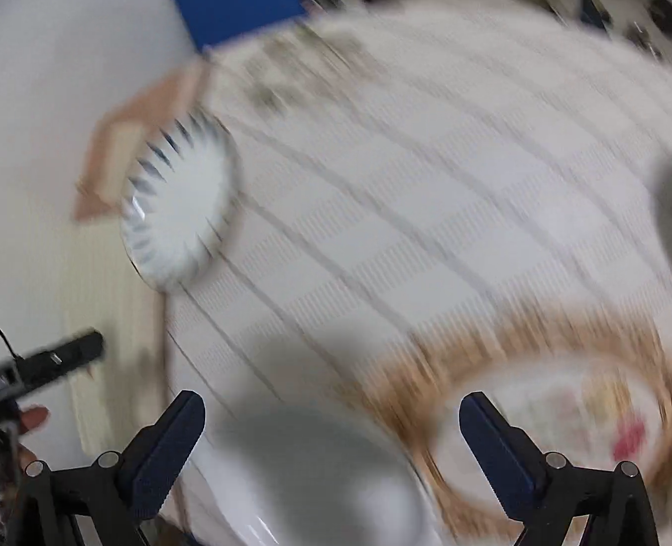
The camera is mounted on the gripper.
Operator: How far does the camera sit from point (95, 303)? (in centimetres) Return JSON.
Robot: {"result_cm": 35.4}
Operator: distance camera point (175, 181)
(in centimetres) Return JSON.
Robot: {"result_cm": 29.0}
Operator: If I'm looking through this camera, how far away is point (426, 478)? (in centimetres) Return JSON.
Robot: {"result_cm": 17.9}
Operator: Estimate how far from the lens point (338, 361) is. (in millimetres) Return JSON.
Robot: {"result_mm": 210}
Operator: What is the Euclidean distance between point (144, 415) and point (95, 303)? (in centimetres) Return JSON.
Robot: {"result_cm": 18.7}
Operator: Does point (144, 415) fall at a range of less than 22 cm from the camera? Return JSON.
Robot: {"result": false}
